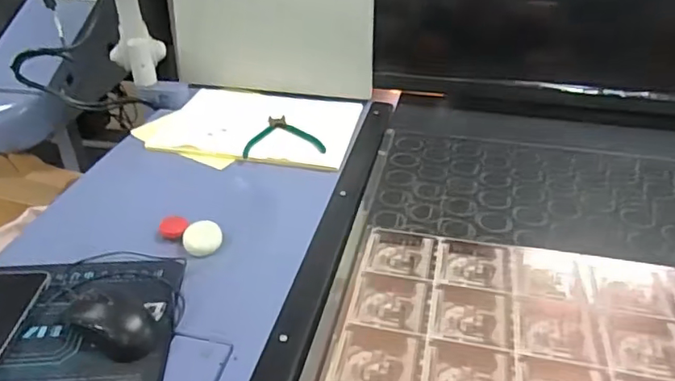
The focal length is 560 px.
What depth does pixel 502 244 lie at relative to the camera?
0.688 metres

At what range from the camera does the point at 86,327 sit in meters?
0.548

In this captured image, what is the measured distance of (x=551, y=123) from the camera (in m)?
1.025

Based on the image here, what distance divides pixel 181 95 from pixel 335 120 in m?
0.295

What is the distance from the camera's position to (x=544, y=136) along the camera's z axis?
3.115ft

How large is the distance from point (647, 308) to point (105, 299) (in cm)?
56.2

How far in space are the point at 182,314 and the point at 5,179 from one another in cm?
105.2

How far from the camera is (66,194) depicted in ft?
2.536

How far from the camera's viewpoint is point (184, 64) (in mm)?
1044

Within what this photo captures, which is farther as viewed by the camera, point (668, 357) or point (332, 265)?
point (332, 265)

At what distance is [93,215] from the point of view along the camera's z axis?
746 mm

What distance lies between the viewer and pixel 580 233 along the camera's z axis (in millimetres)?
703

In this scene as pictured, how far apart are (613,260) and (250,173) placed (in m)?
0.493

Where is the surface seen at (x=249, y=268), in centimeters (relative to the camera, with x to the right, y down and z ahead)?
(-10.3, 9.1, 65.2)

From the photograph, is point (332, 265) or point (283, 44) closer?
point (332, 265)

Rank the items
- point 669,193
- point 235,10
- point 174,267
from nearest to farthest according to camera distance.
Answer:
point 174,267, point 669,193, point 235,10

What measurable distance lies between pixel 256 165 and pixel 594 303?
0.489 m

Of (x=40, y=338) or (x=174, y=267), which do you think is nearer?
(x=40, y=338)

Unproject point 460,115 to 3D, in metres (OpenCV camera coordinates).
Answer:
(0.221, -0.134, 1.028)

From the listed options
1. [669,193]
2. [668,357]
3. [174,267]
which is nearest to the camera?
[668,357]

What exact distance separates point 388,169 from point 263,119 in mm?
248

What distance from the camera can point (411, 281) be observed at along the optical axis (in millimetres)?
631

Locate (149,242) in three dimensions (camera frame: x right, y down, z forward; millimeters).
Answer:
(-251, 69, 736)
